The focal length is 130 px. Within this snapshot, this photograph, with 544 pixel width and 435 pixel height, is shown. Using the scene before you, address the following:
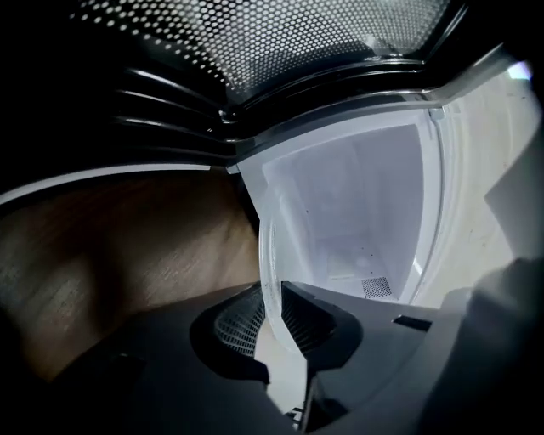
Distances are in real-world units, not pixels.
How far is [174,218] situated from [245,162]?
3.82 inches

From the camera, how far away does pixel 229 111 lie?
65 mm

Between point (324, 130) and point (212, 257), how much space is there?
16.2 centimetres

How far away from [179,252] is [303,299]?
10.0 cm

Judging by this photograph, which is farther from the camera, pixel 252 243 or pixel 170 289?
pixel 252 243

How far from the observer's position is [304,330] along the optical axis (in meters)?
0.070

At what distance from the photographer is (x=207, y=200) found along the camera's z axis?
125 millimetres

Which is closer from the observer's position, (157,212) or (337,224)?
(157,212)

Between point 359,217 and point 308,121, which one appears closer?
point 308,121

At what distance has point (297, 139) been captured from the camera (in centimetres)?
11.1

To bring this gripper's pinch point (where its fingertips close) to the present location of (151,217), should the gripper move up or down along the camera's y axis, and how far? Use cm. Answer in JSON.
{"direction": "up", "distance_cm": 5.4}

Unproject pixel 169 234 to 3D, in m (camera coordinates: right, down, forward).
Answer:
(-0.080, 0.012, 0.085)

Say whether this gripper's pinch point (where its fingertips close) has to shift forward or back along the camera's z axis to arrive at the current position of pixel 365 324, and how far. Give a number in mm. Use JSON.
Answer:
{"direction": "back", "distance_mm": 71}

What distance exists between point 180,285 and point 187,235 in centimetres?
4.2

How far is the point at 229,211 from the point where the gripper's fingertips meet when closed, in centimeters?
9.6

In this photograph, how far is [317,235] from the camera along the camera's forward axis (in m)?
0.434

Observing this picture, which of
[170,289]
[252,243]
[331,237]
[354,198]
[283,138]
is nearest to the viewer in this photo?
[170,289]

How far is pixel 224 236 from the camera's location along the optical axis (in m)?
0.140

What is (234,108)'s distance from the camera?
0.064 m

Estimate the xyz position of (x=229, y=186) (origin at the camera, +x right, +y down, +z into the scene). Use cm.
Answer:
(-5.5, -4.3, 15.9)

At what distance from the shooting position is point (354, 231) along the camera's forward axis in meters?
0.377

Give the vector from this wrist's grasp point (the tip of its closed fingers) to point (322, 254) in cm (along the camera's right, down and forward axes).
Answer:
(14.2, 5.1, 25.2)

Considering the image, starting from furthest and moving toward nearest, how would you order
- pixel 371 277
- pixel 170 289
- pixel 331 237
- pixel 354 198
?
pixel 331 237
pixel 354 198
pixel 371 277
pixel 170 289

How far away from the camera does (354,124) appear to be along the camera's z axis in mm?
90

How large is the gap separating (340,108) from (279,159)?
0.262ft

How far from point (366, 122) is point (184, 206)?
0.598 feet

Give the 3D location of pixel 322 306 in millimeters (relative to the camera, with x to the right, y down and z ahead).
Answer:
(28, 48, 61)
